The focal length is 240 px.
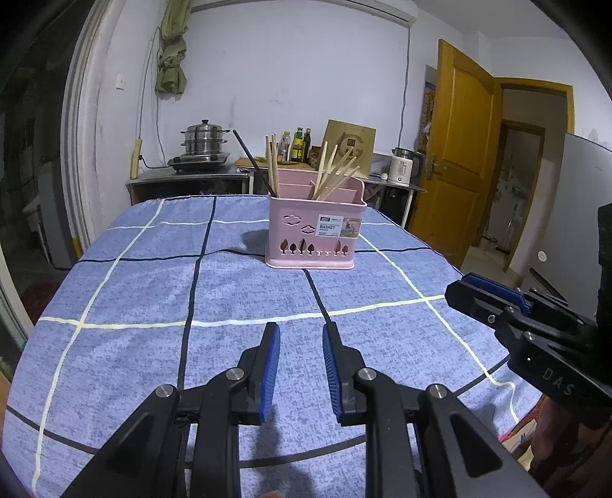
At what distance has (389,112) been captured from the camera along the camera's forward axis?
145.8 cm

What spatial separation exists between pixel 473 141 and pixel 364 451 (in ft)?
6.740

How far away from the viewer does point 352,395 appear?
7.0 centimetres

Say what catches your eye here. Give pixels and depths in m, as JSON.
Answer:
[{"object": "table", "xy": [152, 306], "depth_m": 0.246}, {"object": "yellow door", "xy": [459, 153], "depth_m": 1.318}, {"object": "steamer pot", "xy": [204, 138], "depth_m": 1.128}, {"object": "white kettle", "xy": [403, 166], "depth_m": 1.261}, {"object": "pink utensil basket", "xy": [315, 229], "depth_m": 0.346}]

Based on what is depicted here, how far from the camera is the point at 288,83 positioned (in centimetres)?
127.8

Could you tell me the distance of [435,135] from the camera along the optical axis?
1.231 metres

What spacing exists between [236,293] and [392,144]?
184.1 centimetres

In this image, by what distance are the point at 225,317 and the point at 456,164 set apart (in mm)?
1856

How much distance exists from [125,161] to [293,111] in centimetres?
115.1

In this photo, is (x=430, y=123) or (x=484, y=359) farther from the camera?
(x=430, y=123)

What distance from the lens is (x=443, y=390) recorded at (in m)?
0.063

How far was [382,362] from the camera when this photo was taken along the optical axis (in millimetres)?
226

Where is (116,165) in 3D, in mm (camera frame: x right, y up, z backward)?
(-974, 536, -847)

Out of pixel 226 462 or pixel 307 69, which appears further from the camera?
pixel 307 69

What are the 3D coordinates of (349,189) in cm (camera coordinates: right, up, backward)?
(7.5, 12.9, -36.6)

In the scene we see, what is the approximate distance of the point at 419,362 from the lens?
0.226m

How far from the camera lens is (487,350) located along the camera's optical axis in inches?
9.35

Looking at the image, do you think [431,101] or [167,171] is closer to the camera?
[167,171]
